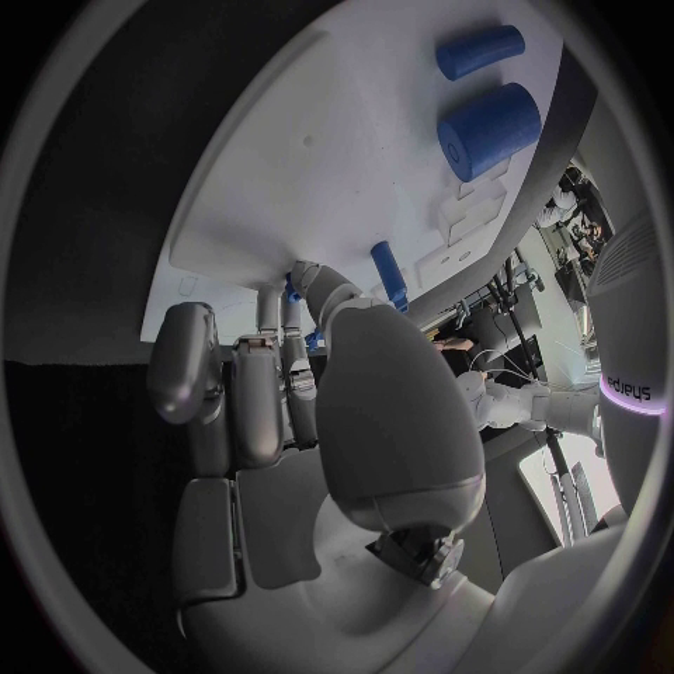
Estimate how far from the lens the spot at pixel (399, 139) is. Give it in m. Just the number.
0.077

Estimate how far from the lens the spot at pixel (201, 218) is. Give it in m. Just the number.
0.065

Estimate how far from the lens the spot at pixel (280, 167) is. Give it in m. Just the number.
0.064

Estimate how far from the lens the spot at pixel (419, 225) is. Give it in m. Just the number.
0.154

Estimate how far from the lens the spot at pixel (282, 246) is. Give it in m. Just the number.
0.103

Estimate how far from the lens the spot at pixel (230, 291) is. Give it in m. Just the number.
0.133

